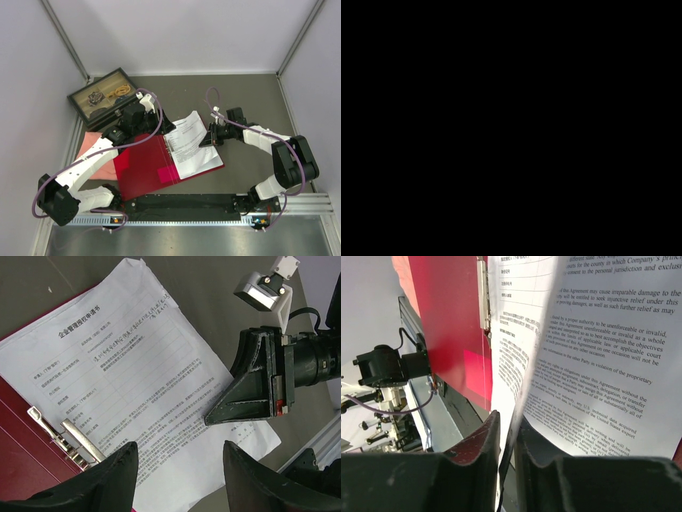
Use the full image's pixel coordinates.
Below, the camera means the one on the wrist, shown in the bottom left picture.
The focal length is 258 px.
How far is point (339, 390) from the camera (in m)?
0.70
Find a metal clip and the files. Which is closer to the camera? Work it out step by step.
Metal clip: pixel (63, 437), depth ≈ 29.4 cm
Files: pixel (136, 368), depth ≈ 35.3 cm
Depths: 29.4 < 35.3
Closer to the camera: metal clip
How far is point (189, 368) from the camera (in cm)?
40.6
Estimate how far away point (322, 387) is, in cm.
65.7
